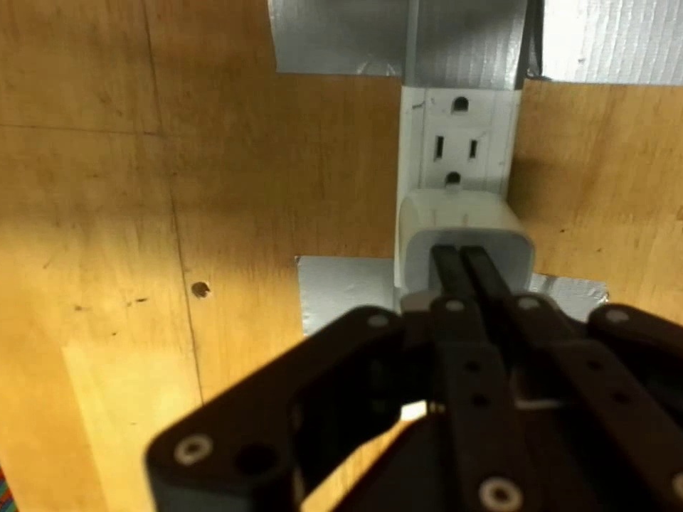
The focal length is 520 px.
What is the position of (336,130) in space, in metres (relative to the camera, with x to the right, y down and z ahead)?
(-0.002, -0.056, 0.232)

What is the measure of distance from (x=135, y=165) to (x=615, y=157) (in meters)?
0.218

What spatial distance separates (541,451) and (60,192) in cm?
25.9

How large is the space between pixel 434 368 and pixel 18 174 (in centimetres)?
25.1

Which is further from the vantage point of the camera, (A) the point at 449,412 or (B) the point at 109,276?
(B) the point at 109,276

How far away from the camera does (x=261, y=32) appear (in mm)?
219

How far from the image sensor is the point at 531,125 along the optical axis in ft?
0.710

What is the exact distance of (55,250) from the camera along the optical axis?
28.4 centimetres

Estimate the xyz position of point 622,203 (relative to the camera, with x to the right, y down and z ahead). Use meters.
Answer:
(0.126, -0.023, 0.225)

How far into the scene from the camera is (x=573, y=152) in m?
0.219

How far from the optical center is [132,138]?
24.9cm

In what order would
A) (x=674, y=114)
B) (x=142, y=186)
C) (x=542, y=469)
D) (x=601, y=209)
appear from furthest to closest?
(x=142, y=186)
(x=601, y=209)
(x=674, y=114)
(x=542, y=469)

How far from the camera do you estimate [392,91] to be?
0.221m

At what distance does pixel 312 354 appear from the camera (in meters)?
0.108

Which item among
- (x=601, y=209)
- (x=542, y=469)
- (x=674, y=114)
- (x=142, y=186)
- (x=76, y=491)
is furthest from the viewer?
(x=76, y=491)

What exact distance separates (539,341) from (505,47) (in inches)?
5.38

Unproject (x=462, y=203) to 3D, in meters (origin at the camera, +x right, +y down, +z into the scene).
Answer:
(0.045, -0.020, 0.190)

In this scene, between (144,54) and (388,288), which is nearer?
(144,54)

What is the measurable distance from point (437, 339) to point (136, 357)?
24.8 centimetres

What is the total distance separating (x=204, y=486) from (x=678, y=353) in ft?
0.308

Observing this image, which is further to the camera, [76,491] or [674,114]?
[76,491]

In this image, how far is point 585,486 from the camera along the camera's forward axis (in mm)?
75

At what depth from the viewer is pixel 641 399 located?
83 mm
